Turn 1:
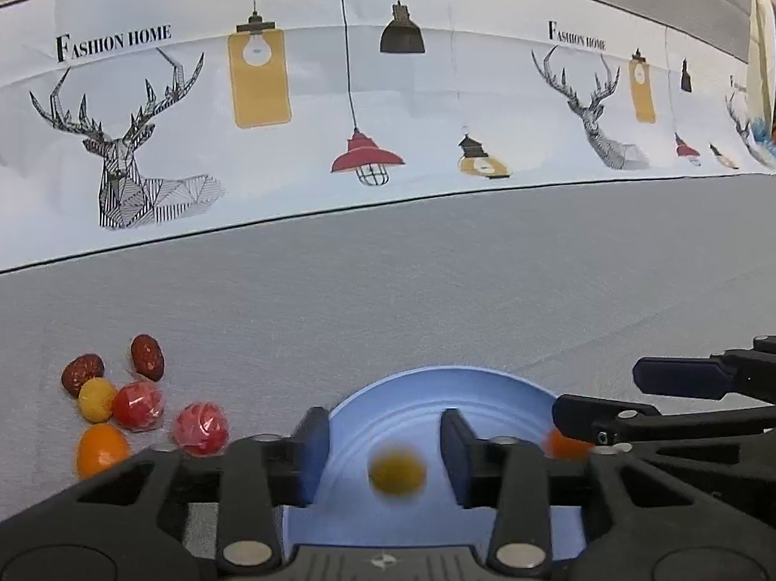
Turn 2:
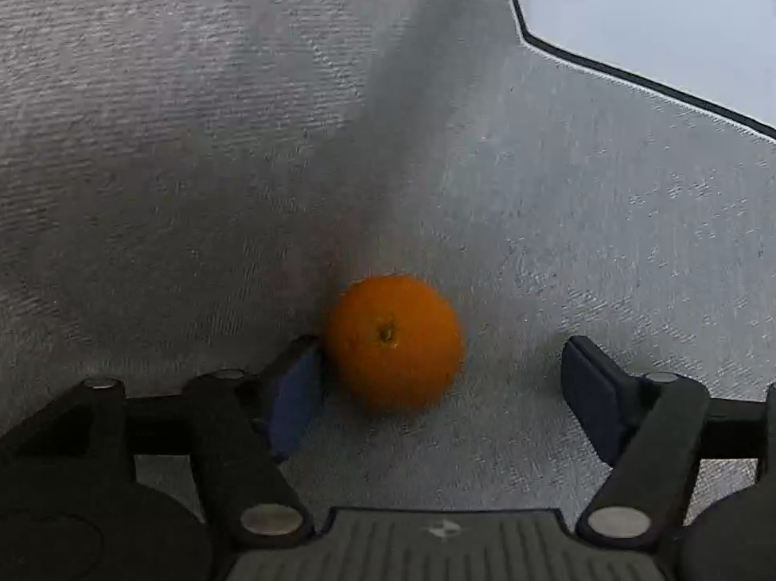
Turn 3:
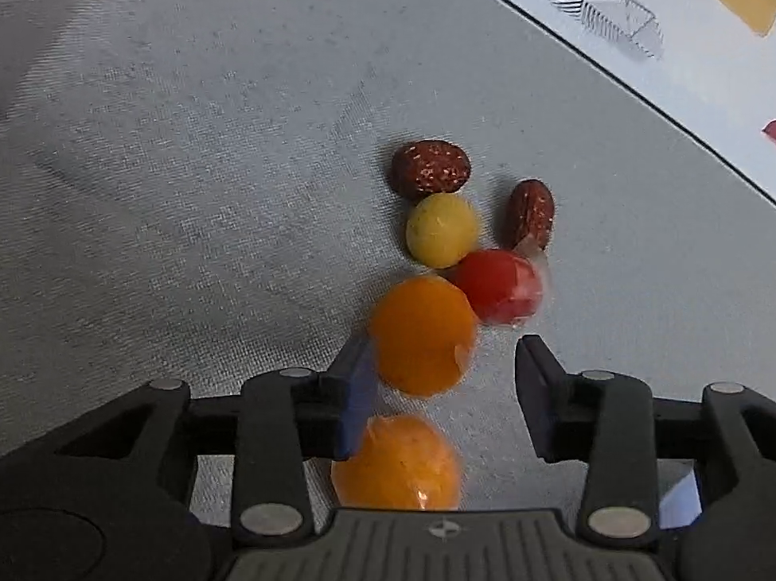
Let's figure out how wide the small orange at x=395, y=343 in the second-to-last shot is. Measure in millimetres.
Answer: About 36 millimeters.
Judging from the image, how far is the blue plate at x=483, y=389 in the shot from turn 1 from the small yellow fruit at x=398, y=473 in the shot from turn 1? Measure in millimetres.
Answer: 76 millimeters or so.
